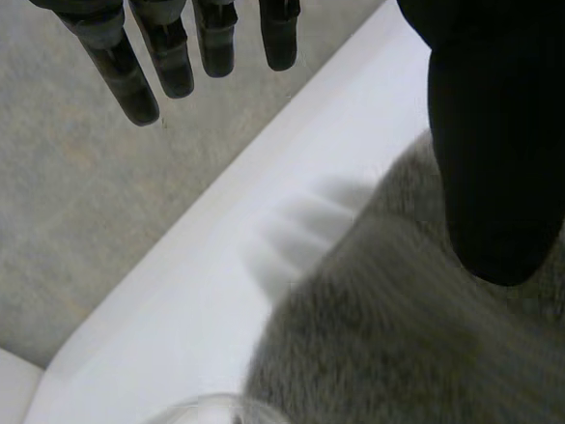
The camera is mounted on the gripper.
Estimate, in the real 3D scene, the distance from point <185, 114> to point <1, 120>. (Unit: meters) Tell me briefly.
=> The vector from point <185, 114> to point <1, 120> has a length of 0.214 m.
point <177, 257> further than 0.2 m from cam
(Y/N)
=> Y.
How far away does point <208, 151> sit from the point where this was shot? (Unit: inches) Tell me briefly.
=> Point <208, 151> appears at a camera distance of 21.3 in.
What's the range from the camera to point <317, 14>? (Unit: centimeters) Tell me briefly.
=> In camera coordinates, point <317, 14> has a depth of 54.8 cm.
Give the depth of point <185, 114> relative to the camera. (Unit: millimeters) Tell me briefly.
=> From the viewpoint of this photo, point <185, 114> is 521 mm away.
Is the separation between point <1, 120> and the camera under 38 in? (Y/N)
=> Y.
